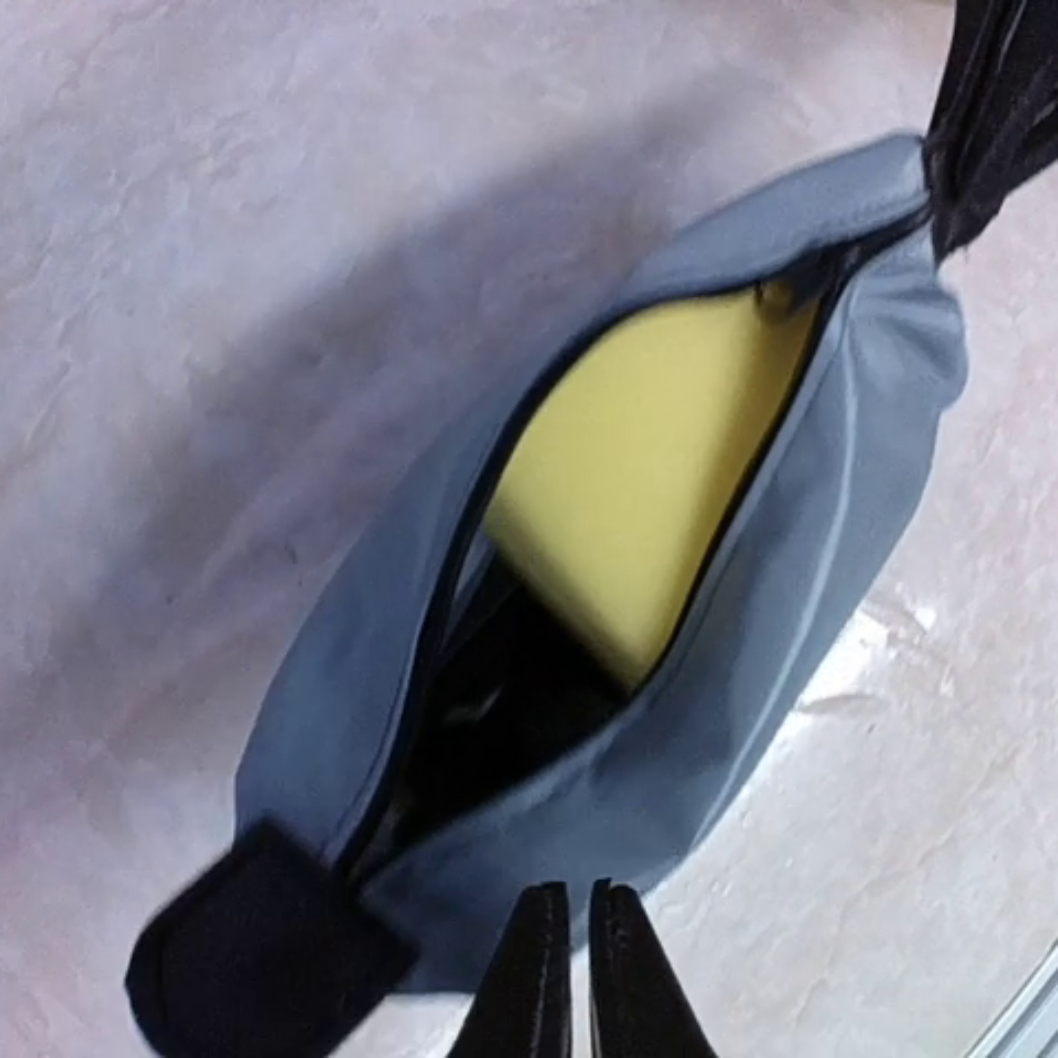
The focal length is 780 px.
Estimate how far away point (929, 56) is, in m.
0.271
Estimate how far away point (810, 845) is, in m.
0.222
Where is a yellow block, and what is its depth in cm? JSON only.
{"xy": [627, 468], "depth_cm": 11.6}
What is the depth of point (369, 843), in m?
0.105
